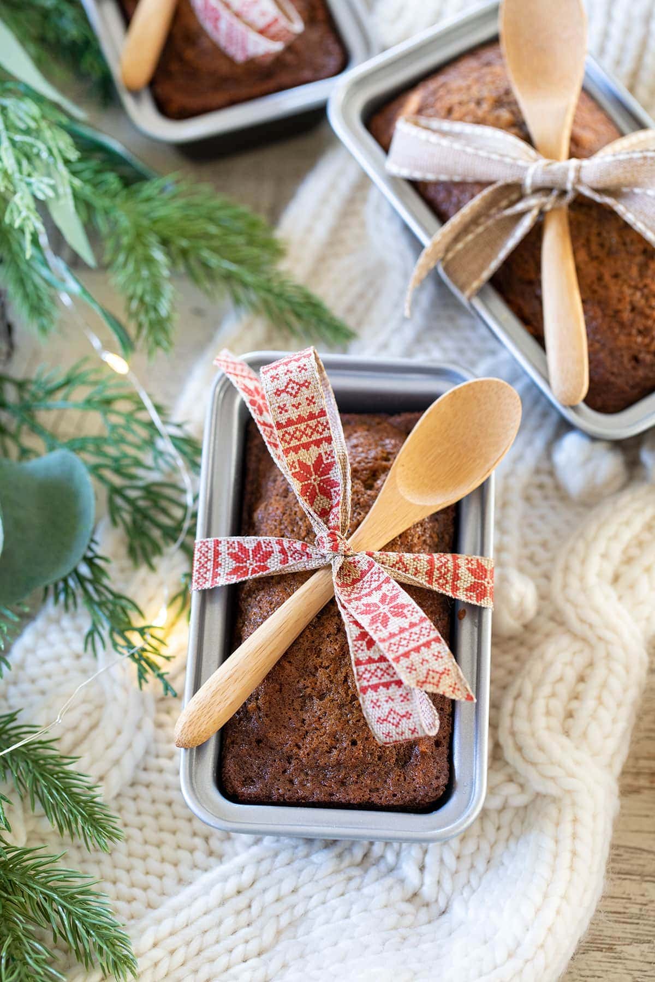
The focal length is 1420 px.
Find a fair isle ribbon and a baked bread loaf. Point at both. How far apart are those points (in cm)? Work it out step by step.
Fair isle ribbon: at (356, 578), depth ≈ 43.0 cm
Baked bread loaf: at (317, 667), depth ≈ 43.9 cm
Offset in the image plane ≈ 3.1 cm
Depth offset = 43.9 − 43.0 = 0.9 cm
Total distance = √(offset in the image plane² + depth offset²) = √(3.1² + 0.9²) = 3.2 cm
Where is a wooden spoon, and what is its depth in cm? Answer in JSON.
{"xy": [396, 508], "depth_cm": 43.8}
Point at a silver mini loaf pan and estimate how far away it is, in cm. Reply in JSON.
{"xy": [216, 615], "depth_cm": 45.0}
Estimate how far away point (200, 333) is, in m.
0.588
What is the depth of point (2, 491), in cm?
48.8
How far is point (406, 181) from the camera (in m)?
0.525
